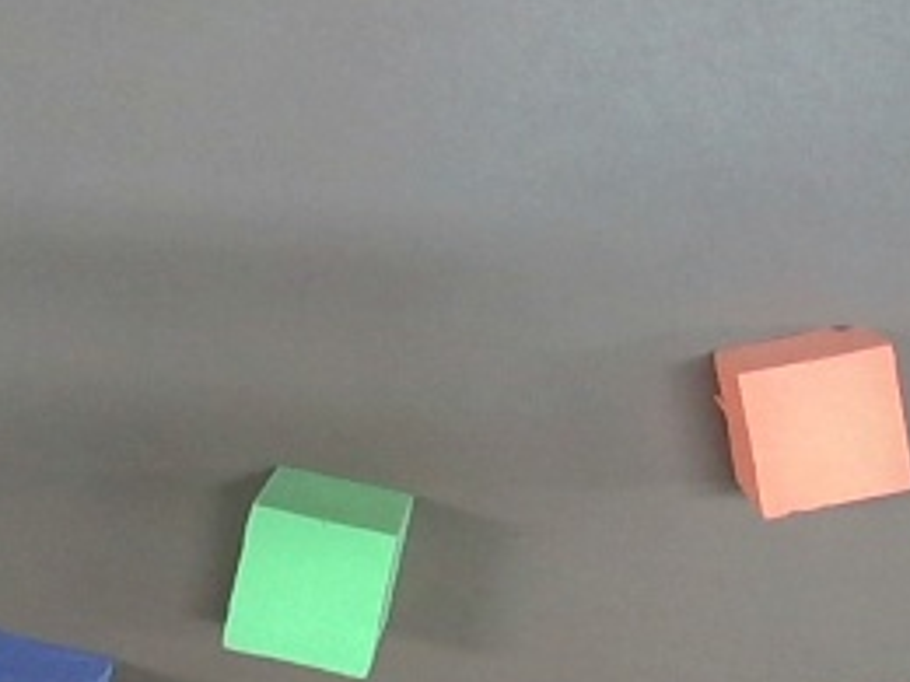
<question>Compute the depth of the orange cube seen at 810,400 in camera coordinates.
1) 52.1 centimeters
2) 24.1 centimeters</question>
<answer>1</answer>
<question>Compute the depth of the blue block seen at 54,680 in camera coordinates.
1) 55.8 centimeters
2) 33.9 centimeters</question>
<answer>1</answer>
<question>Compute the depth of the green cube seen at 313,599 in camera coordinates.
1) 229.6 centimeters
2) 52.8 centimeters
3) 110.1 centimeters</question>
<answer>2</answer>
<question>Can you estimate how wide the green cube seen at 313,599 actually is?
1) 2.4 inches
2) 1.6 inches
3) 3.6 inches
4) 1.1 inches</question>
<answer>1</answer>
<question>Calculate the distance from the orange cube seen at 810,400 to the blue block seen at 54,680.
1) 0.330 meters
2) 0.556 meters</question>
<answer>1</answer>
